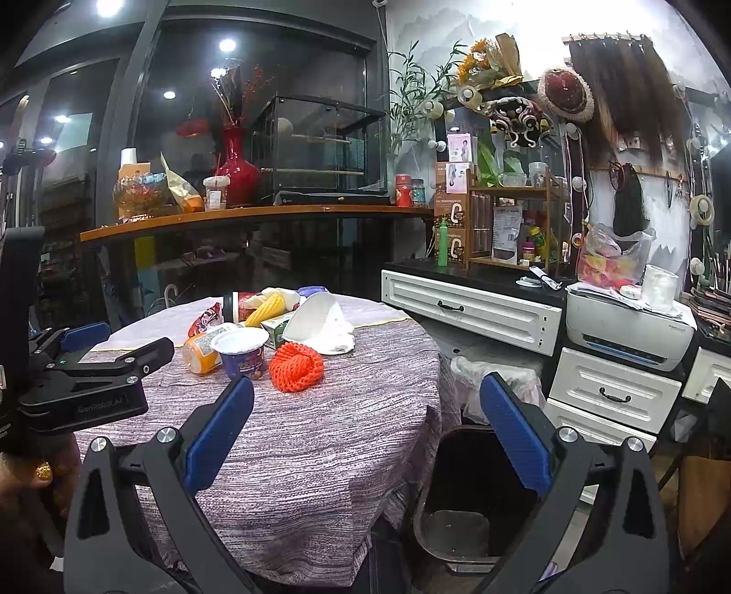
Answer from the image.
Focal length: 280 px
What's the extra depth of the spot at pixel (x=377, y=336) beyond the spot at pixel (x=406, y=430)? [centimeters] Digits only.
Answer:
25.8
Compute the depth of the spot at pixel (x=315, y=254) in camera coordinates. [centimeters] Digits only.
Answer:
206.5
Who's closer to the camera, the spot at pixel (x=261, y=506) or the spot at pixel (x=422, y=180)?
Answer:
spot at pixel (x=261, y=506)
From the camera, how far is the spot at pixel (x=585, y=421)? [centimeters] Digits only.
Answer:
58.9
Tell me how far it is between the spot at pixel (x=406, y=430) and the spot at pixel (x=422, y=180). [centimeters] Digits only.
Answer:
132.0
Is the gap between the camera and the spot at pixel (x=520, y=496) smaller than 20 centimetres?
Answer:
No
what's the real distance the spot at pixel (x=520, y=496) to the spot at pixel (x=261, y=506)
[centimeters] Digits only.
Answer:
47.9
